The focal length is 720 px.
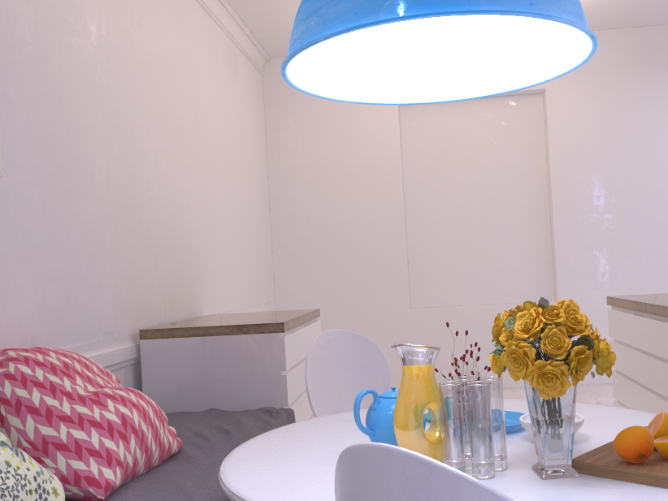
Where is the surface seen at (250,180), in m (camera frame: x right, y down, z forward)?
(-0.64, -0.54, 5.63)

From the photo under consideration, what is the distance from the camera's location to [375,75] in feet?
5.13

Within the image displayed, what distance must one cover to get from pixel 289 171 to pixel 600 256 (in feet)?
8.90

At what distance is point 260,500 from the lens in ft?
4.44

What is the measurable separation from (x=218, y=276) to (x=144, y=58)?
4.97ft

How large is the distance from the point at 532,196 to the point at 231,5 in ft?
9.52

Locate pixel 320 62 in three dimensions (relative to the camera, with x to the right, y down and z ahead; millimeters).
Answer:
(-27, -381, 1471)

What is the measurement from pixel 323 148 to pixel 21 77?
3822 mm

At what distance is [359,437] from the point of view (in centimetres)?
181

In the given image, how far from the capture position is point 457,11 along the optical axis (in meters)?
1.03

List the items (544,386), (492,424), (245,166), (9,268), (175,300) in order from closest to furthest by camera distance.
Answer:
(544,386), (492,424), (9,268), (175,300), (245,166)

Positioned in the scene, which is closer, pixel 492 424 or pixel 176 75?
pixel 492 424

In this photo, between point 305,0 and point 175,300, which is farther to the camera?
point 175,300

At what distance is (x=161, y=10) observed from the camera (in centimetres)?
391

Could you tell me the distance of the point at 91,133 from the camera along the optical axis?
3.00m

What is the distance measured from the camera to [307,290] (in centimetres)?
619

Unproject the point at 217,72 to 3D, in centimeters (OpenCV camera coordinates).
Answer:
(-78, -120, 490)

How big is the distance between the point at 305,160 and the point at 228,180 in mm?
1330

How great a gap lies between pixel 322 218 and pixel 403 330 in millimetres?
1174

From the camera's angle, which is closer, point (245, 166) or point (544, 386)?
point (544, 386)

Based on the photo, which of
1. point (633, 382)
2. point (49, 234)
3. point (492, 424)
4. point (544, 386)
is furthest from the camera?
point (633, 382)

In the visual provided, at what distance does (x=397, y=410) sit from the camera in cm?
145

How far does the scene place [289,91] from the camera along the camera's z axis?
6246 millimetres
